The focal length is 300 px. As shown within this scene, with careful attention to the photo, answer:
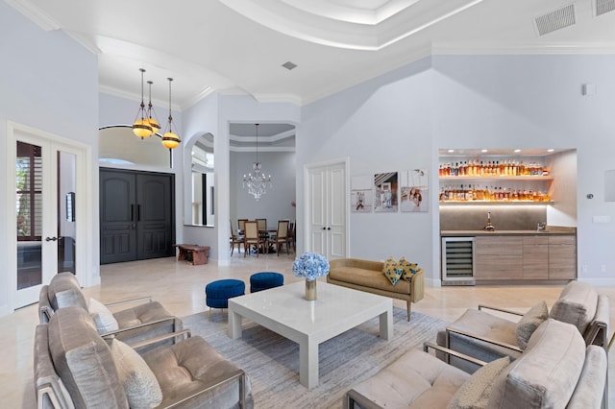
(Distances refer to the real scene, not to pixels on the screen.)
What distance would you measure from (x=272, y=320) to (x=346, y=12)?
4742 mm

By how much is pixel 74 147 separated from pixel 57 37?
1690 millimetres

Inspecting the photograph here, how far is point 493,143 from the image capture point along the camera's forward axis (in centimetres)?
519

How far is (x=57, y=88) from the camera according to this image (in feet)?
15.3

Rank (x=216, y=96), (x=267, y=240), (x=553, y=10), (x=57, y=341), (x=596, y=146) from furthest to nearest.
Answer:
(x=267, y=240), (x=216, y=96), (x=596, y=146), (x=553, y=10), (x=57, y=341)

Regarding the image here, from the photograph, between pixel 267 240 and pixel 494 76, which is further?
pixel 267 240

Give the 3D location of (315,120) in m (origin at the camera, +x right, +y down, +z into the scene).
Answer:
(0.20, -2.01, 7.14)

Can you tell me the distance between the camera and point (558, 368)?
1.04 meters

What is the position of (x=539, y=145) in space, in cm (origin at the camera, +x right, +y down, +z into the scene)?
(399, -102, 512)

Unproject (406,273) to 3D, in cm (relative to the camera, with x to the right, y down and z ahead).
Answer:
(123, 85, 368)

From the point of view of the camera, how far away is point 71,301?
6.48 feet

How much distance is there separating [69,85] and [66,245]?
8.69ft

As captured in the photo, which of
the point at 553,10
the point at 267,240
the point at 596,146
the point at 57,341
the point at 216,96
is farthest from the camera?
the point at 267,240

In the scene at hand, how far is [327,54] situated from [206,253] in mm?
5440

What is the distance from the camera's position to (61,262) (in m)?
4.95

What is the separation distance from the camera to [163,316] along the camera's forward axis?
274 centimetres

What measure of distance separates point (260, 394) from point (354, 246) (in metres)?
4.28

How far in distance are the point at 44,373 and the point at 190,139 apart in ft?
26.4

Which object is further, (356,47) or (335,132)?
(335,132)

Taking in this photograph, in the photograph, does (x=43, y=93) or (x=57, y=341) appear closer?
(x=57, y=341)

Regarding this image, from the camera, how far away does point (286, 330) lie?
252 centimetres

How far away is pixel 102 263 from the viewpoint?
295 inches

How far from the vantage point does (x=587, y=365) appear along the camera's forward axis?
1.19 meters
